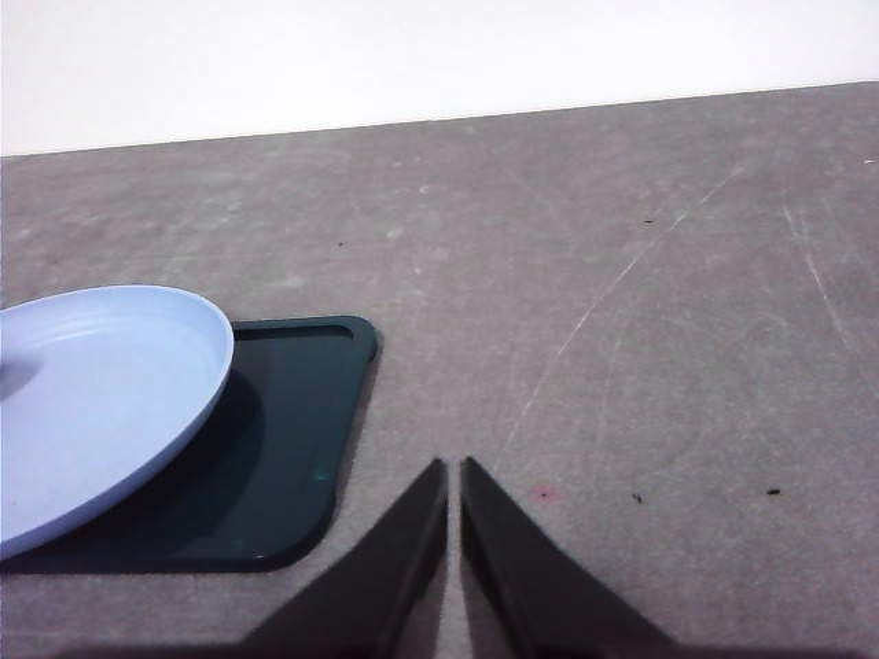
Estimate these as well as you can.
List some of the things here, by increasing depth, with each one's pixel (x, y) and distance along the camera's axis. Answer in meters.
1. black tray: [256, 488]; 0.271 m
2. white plate: [100, 389]; 0.335 m

